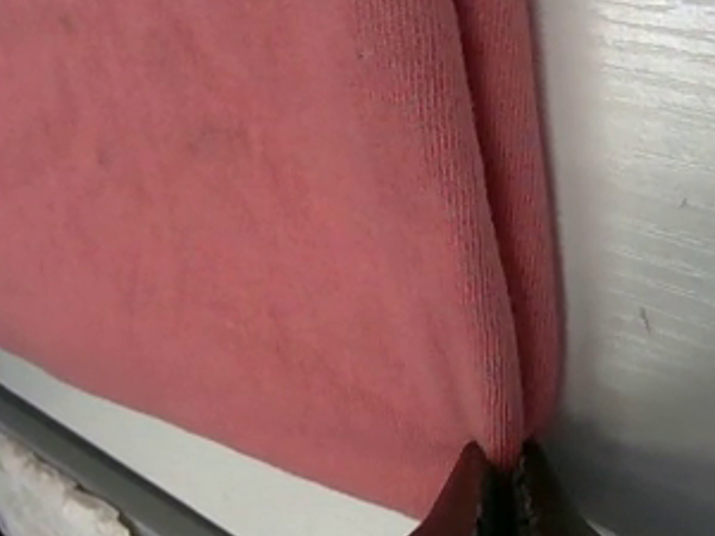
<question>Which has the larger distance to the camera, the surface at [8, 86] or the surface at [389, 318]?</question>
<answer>the surface at [8, 86]</answer>
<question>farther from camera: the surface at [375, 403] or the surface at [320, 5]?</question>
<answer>the surface at [375, 403]</answer>
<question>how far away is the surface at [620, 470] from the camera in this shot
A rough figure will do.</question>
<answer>13 centimetres</answer>
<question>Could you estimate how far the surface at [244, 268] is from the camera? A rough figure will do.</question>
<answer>17 centimetres</answer>
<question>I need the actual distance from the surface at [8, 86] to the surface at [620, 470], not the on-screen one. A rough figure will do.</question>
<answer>15 centimetres</answer>
